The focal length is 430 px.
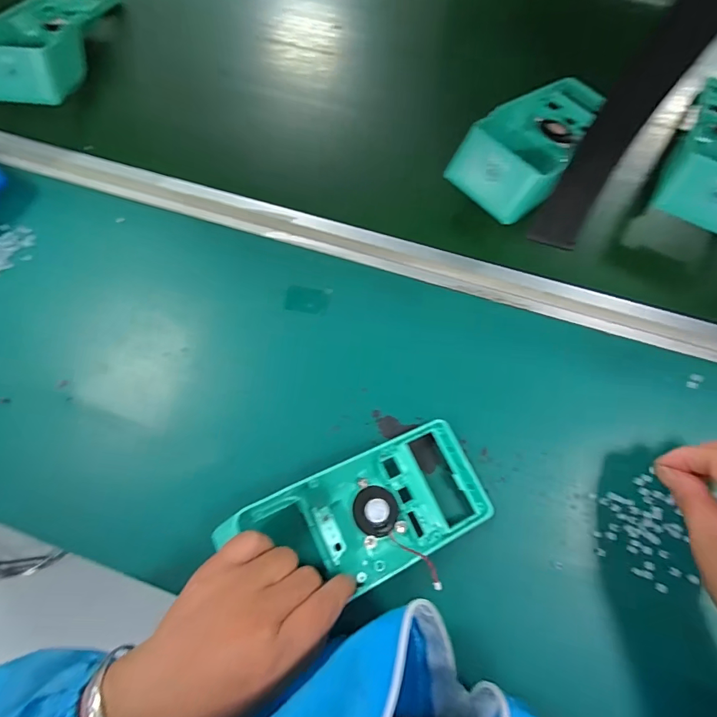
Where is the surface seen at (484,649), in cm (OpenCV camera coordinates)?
(8.9, 20.6, 29.8)

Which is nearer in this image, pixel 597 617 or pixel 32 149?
pixel 597 617

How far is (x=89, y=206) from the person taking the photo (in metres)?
0.404

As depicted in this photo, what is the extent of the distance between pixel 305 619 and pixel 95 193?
1.357 feet

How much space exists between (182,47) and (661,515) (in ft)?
3.720

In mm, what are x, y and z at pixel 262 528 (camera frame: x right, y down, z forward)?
(-71, 127, 313)

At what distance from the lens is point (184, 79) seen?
95.5cm

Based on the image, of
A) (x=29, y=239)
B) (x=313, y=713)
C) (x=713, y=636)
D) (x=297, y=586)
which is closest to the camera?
(x=313, y=713)

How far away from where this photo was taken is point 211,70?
0.962m

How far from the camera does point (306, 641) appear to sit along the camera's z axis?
22.8 centimetres

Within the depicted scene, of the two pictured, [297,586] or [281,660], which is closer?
[281,660]

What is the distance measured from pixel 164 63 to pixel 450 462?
1037 millimetres

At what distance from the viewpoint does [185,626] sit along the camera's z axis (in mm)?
230

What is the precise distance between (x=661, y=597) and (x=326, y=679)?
24.8 cm

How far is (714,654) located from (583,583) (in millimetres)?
93

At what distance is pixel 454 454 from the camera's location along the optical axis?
1.072ft

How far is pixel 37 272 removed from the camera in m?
0.404

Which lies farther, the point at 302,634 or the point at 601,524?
the point at 601,524

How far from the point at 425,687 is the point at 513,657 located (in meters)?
0.076

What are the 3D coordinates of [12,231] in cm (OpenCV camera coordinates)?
(-32.6, -11.8, 40.1)

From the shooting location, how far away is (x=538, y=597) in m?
0.303

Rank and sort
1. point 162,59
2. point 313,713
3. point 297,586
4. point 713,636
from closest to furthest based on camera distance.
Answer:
point 313,713 < point 297,586 < point 713,636 < point 162,59

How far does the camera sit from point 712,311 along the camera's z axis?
15.28 inches
